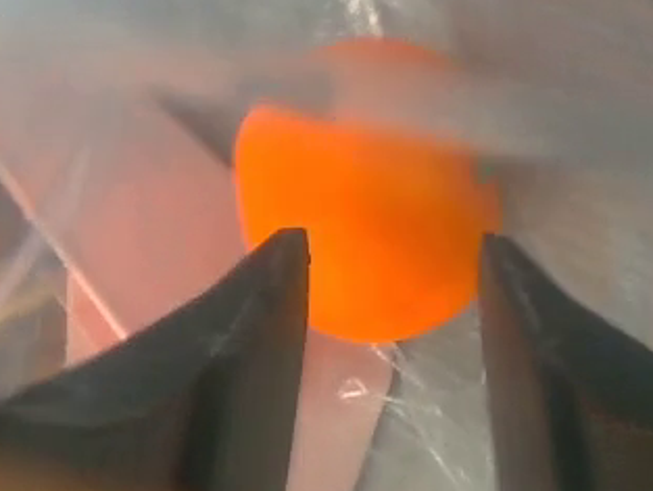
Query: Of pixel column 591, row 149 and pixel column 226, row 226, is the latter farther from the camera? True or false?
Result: true
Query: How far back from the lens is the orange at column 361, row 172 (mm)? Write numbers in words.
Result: one hundred seventy-nine millimetres
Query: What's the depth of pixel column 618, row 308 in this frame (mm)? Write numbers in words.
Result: two hundred six millimetres
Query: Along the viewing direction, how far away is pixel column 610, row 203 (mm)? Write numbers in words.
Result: one hundred ninety-seven millimetres
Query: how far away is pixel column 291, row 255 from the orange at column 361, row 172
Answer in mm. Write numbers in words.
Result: fifty-four millimetres
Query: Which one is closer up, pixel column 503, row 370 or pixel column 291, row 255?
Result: pixel column 503, row 370
